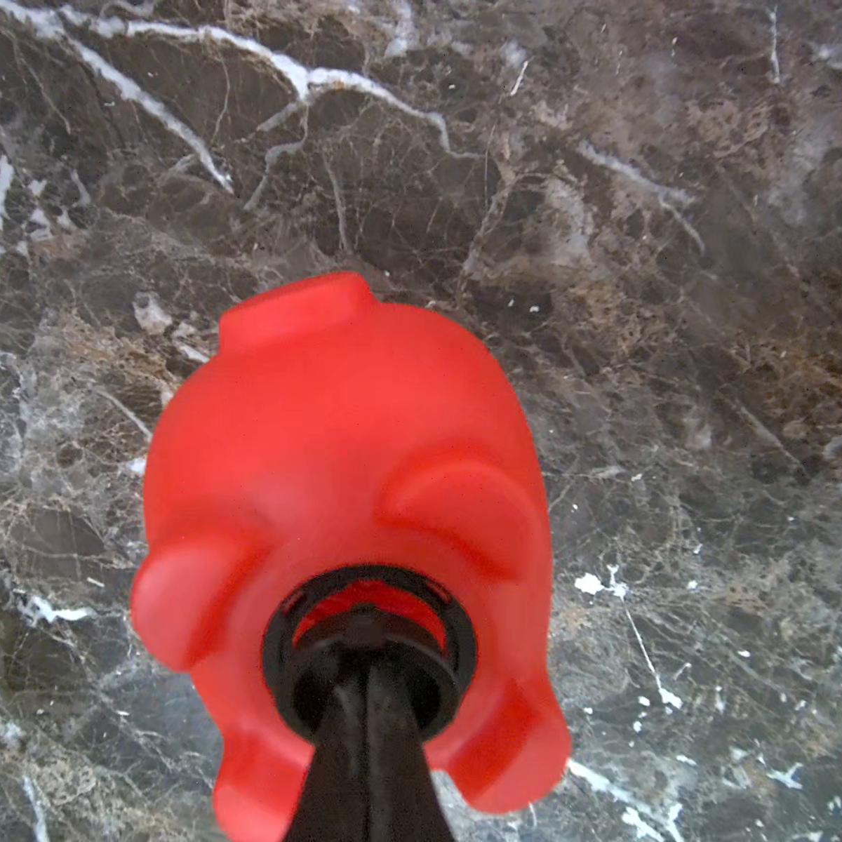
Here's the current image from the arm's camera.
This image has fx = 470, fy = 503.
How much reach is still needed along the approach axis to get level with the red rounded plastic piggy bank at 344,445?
15 mm
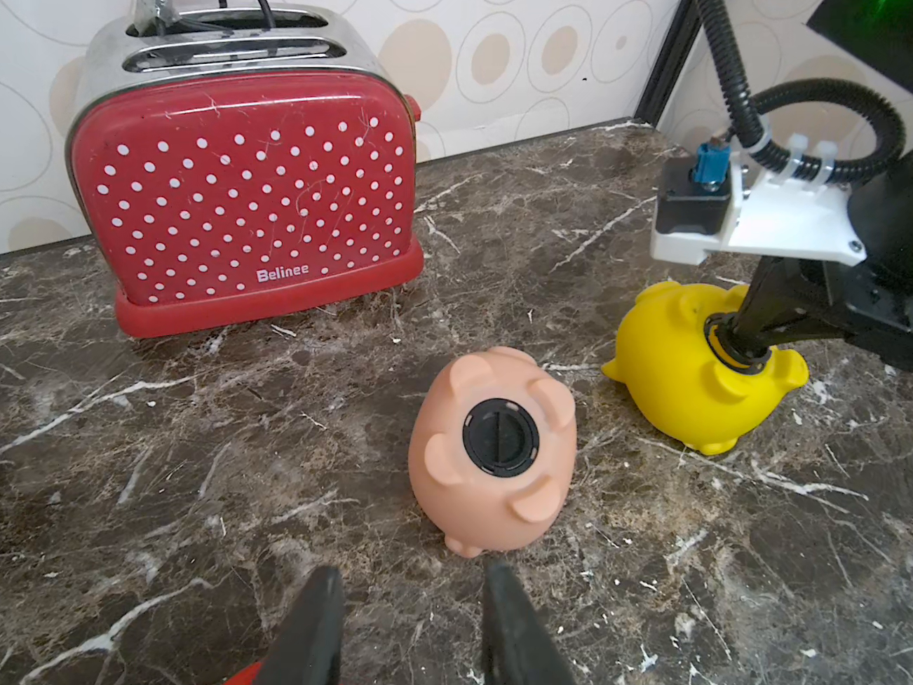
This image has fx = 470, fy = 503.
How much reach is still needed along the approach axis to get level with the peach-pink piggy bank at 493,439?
152 mm
